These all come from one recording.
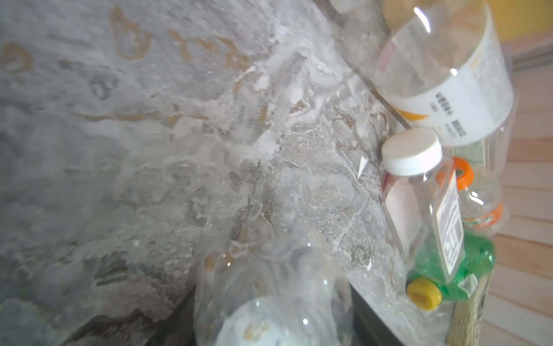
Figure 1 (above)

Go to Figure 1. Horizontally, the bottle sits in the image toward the right.
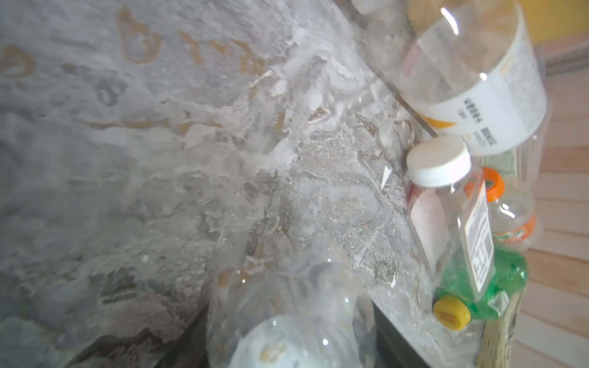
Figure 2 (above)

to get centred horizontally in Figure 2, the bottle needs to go left.
